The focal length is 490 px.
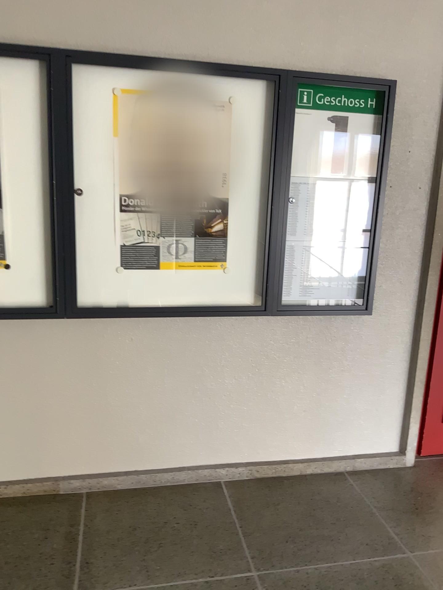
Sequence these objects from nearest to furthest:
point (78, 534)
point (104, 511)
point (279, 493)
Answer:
1. point (78, 534)
2. point (104, 511)
3. point (279, 493)

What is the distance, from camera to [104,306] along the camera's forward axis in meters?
2.28

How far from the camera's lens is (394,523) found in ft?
7.41

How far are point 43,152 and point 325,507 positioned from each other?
6.77 feet

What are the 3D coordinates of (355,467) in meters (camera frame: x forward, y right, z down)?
(2.69, 0.73, 0.95)

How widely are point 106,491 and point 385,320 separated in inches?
65.5

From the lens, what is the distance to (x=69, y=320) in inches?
89.4

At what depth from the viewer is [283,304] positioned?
96.3 inches

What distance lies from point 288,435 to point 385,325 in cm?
78

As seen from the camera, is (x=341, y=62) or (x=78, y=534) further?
(x=341, y=62)

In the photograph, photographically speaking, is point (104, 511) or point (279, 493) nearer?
point (104, 511)

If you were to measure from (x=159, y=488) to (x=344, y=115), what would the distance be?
2021mm

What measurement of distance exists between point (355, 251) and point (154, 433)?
1.36 meters

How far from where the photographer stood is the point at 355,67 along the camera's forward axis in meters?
2.29

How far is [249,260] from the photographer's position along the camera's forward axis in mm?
2389

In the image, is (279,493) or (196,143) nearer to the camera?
(196,143)

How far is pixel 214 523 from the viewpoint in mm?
2211

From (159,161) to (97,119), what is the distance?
0.31m

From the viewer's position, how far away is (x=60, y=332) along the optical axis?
228 cm

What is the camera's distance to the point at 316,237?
2.43 metres

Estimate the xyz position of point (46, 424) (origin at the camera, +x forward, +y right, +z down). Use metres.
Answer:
(2.34, -0.84, 0.62)

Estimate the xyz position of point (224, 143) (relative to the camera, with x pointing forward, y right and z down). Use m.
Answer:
(2.24, 0.01, -0.68)

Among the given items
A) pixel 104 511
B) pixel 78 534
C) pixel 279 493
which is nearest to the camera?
pixel 78 534
